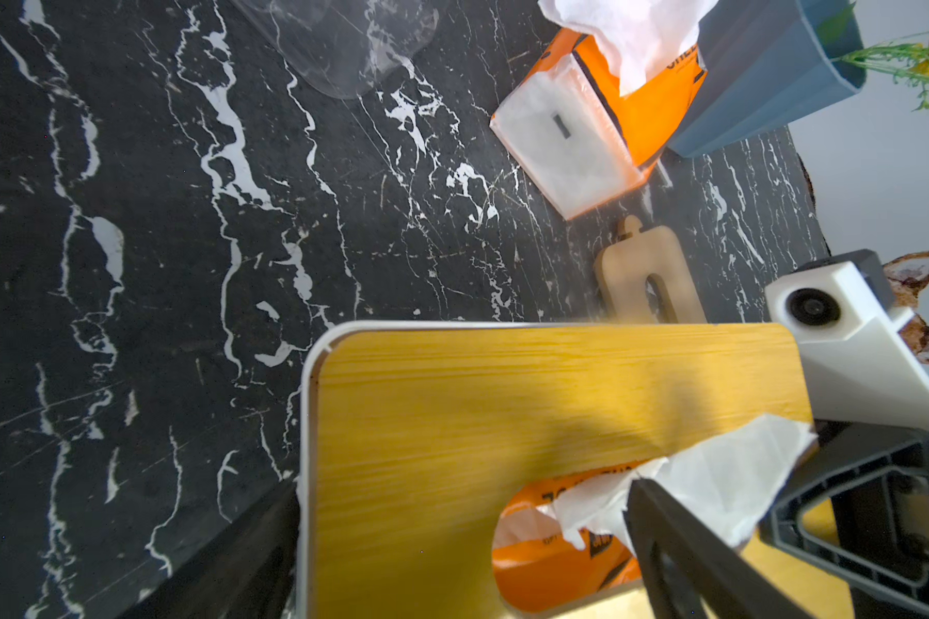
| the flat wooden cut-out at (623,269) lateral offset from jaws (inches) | right by 4.9 |
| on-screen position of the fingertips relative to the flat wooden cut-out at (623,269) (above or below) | below |
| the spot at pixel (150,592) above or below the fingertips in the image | below |
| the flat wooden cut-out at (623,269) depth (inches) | 11.1 |
